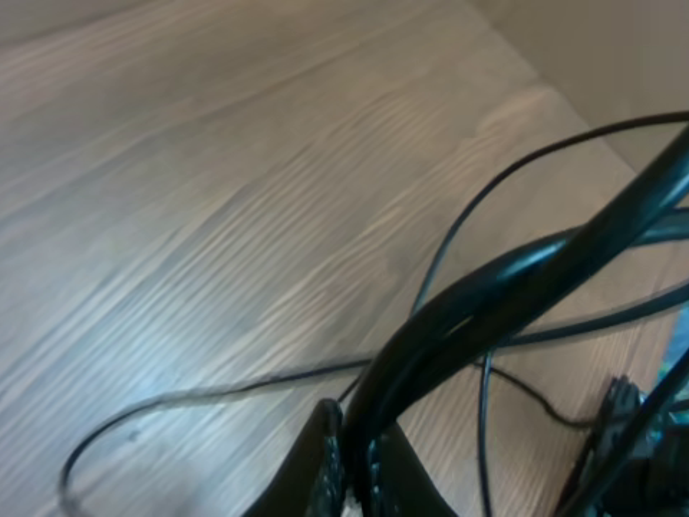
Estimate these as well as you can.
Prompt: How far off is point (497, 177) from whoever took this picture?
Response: About 67.1 cm

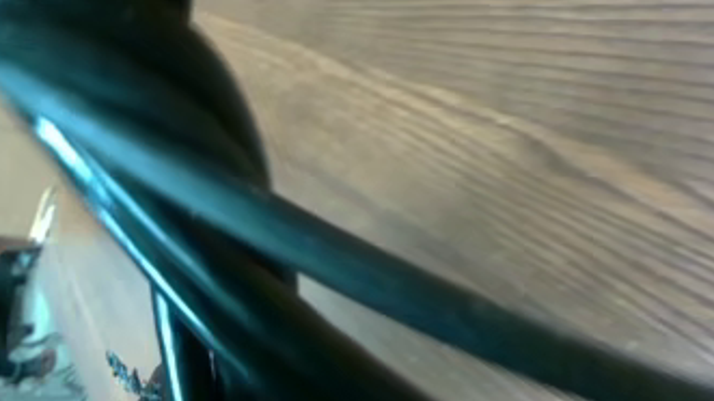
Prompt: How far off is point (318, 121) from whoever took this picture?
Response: About 46.9 cm

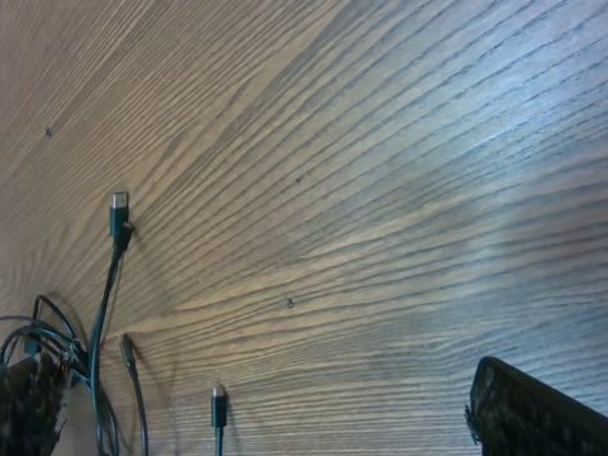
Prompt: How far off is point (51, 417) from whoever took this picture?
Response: About 8.3 cm

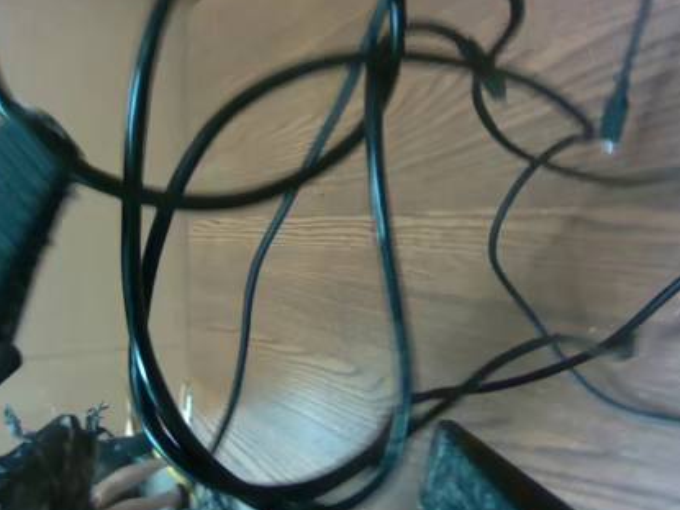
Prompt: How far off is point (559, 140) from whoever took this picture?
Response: About 40.3 cm

